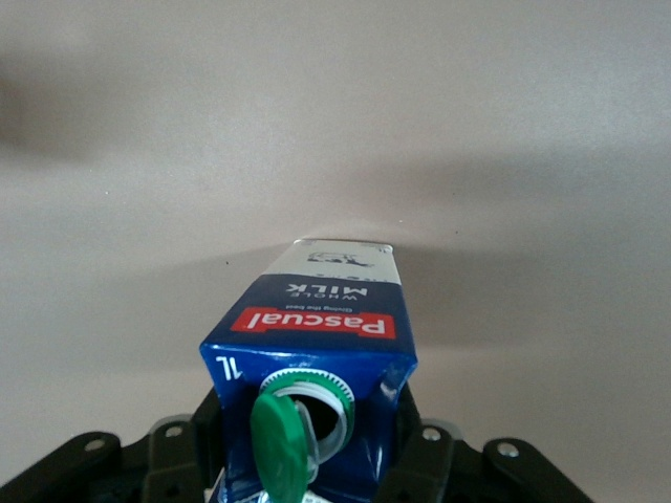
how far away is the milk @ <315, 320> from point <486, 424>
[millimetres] ~269 mm
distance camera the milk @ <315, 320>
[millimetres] ~145 mm
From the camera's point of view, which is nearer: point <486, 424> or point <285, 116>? point <285, 116>
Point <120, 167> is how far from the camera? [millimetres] ~304 mm
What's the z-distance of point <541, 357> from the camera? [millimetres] ~328 mm
